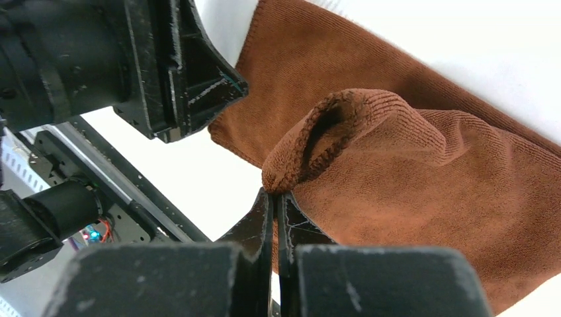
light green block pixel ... not visible
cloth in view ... yes
